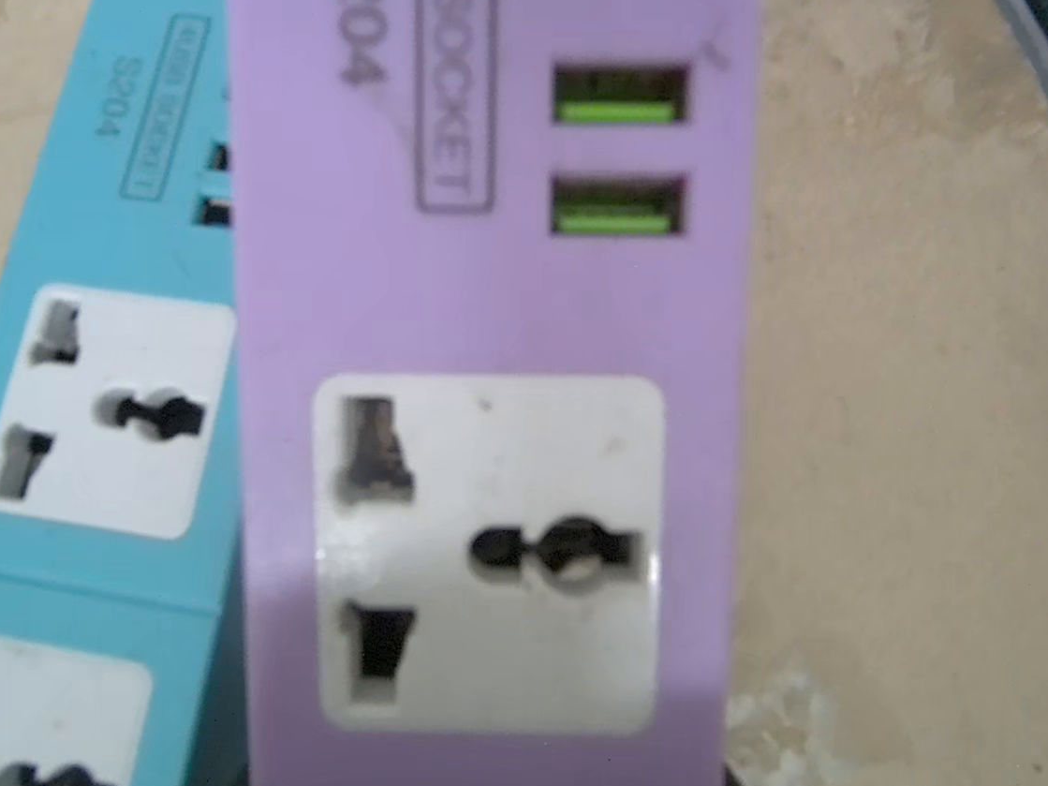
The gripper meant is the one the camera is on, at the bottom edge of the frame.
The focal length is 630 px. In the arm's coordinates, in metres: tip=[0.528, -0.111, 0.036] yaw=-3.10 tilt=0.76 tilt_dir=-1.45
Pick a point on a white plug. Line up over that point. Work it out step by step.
White plug: pixel (101, 436)
Going straight down, the gripper lands at: (492, 734)
Error right in the picture: about -0.058 m
Error up in the picture: about 0.042 m
Picture right, in the arm's axes = (cos(yaw), sin(yaw)) = (cos(-3.10), sin(-3.10)) = (-0.999, -0.042)
Picture up, in the arm's axes = (-sin(yaw), cos(yaw)) = (0.042, -0.999)
Move = error right * picture right + error up * picture up = -0.058 * (-0.999, -0.042) + 0.042 * (0.042, -0.999) = (0.060, -0.040) m
Target = tip + move = (0.528, -0.111) + (0.060, -0.040) = (0.588, -0.151) m
Distance to move = sqrt(0.060^2 + (-0.040)^2) = 0.072 m
Lined up to begin with (within 0.02 m)? 0.072 >= 0.02, so no
